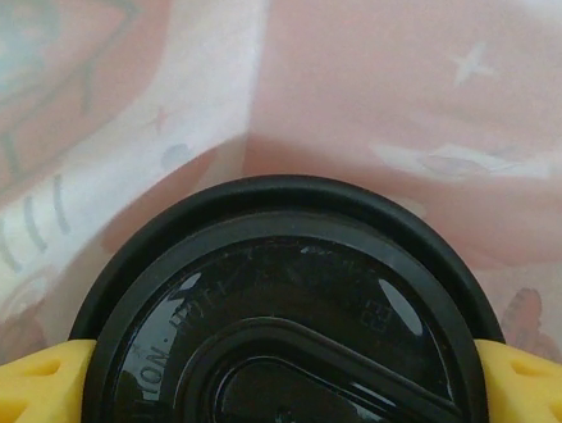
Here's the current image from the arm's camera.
Compute the depth of pixel x=152, y=327 in camera coordinates. [millimeters] A rough figure will do. Say it as you would aloud.
Answer: eighty-seven millimetres
Measure how far pixel x=334, y=299 and pixel x=19, y=368 are from each other. [millimeters] A rough figure will do. Say it as you would aloud.
Answer: fifty-three millimetres
What's the camera depth reading for pixel x=396, y=251 (millimeters)? A rough figure will do. Say it as you would aloud.
Answer: eighty-nine millimetres
What distance is pixel x=348, y=403 from the camera at (millimeters)? A rough figure will do. Say it as you would aloud.
Answer: eighty-seven millimetres
Pixel x=19, y=368 — depth (millimeters)? A rough figure will do. Say it as you would aloud.
Answer: eighty-one millimetres
So how far is pixel x=149, y=331 from pixel x=466, y=300 (millimeters)? A rough figure will do. Say it as you would aloud.
Answer: fifty-nine millimetres
What's the range from the camera to pixel x=466, y=300 (millimeters)? A rough figure will do. Say it as you would aloud.
Answer: ninety-eight millimetres
Tell me how far into the scene pixel x=334, y=299 sits, measured from the camera. [millimeters] A rough figure will do. Say it as you would aloud.
Answer: eighty-nine millimetres
